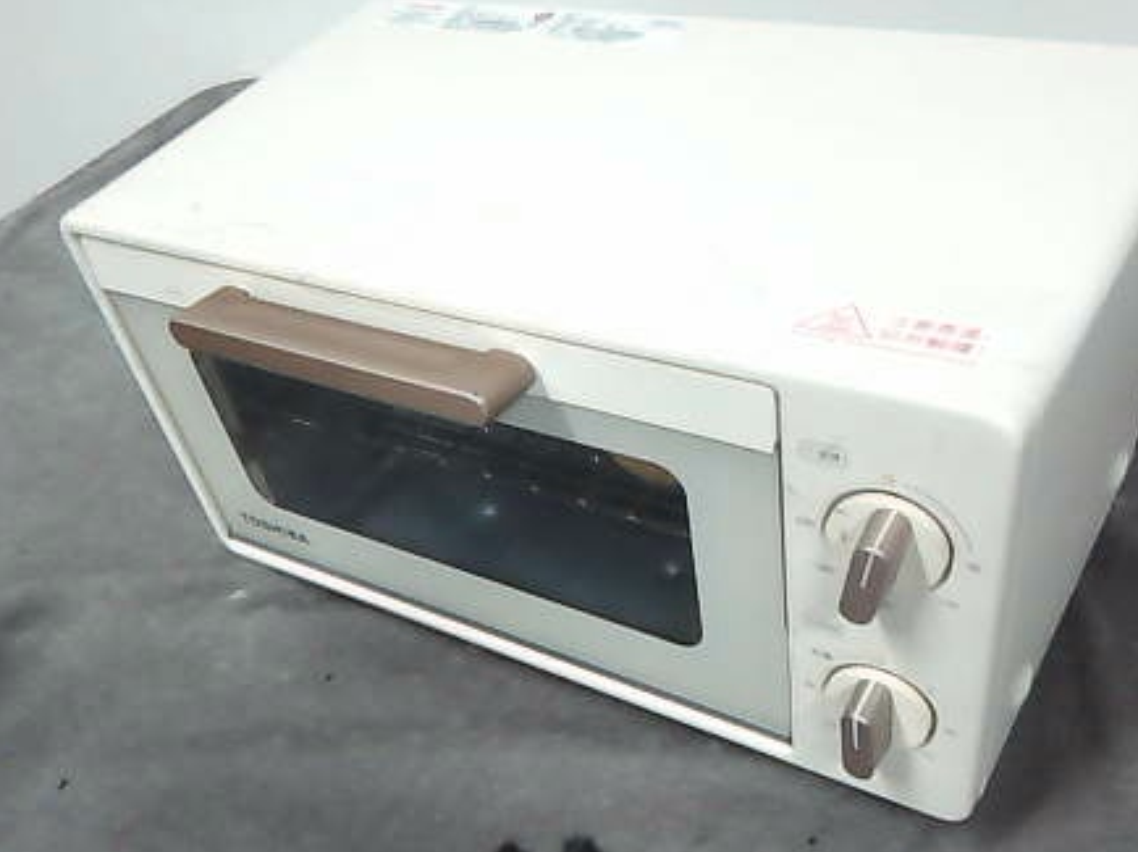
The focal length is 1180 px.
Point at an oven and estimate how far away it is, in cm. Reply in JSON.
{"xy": [677, 339], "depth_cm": 32.8}
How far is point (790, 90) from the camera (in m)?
0.415
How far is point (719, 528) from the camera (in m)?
0.368
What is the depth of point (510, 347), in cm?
36.0
